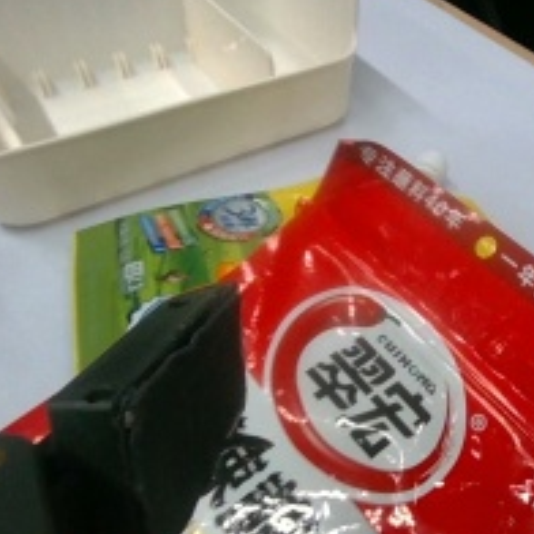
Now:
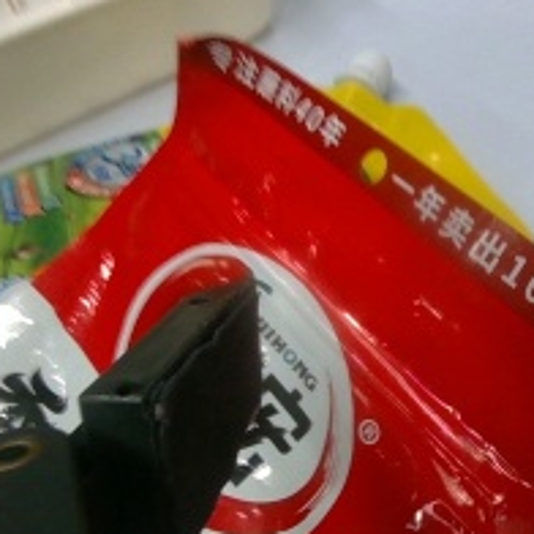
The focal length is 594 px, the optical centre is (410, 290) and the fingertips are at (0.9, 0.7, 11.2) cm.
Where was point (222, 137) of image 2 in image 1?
[361, 211]
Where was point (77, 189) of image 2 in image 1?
[209, 232]
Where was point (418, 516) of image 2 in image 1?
[513, 480]
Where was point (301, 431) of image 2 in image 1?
[421, 422]
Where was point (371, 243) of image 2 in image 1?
[482, 297]
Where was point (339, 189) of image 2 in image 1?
[457, 259]
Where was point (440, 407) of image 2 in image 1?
[532, 408]
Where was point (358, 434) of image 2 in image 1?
[469, 424]
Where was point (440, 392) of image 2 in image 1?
[533, 399]
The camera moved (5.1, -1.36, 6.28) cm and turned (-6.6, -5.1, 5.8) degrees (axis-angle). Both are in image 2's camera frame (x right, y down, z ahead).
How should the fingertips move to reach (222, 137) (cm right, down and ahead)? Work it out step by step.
Match in image 1: (361, 211)
Lens distortion: small
With the camera's turn undone = (361, 211) rotated by (6.6, 5.1, -5.8) degrees = (402, 143)
Disparity in x = 402 - 222 = 180 px
Pixels from centre = 402 - 410 = -8 px
Depth = (focal length * move right - pixels from centre * move ahead) / disparity = (594 * 5.1 - (-8) * 6.28) / 180 = (3029.4 - (-50.24)) / 180 = 3079.64 / 180 = 17.1 cm
Right of the camera = (x - centre x) * depth / focal length = (222 - 410) * 17.1 / 594 = -5.4 cm
Down from the camera = (y - centre y) * depth / focal length = (137 - 290) * 17.1 / 594 = -4.4 cm
From the fingertips = (right, down, depth) - fingertips = (-5.4, -4.4, 17.1) - (0.9, 0.7, 11.2) = (-6.3, -5.1, 5.9) cm
Would closing now pinch that exact spot? no
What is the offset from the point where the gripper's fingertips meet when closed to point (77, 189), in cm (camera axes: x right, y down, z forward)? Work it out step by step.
Match in image 1: (209, 232)
Lens distortion: small
With the camera's turn undone = (209, 232) rotated by (6.6, 5.1, -5.8) degrees = (255, 182)
Disparity in x = 255 - 77 = 178 px
Pixels from centre = 255 - 410 = -155 px
Depth = (focal length * move right - pixels from centre * move ahead) / disparity = (594 * 5.1 - (-155) * 6.28) / 178 = (3029.4 - (-973.4)) / 178 = 4002.8 / 178 = 22.5 cm
Right of the camera = (x - centre x) * depth / focal length = (77 - 410) * 22.5 / 594 = -12.6 cm
Down from the camera = (y - centre y) * depth / focal length = (189 - 290) * 22.5 / 594 = -3.8 cm
From the fingertips = (right, down, depth) - fingertips = (-12.6, -3.8, 22.5) - (0.9, 0.7, 11.2) = (-13.5, -4.5, 11.3) cm
Would closing now pinch that exact spot? no
